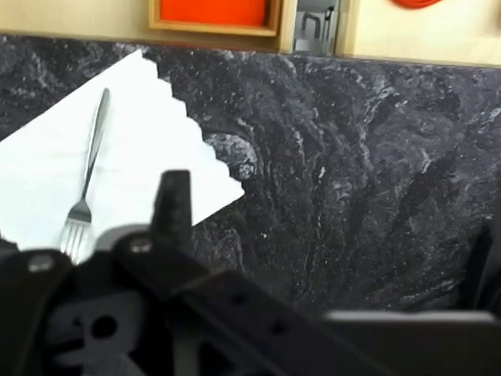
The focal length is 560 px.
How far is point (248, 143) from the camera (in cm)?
60.7
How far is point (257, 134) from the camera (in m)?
0.60
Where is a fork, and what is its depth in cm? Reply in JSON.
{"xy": [80, 216], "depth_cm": 60.5}
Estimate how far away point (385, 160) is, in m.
0.63
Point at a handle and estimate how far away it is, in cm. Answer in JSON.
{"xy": [104, 98], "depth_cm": 57.7}
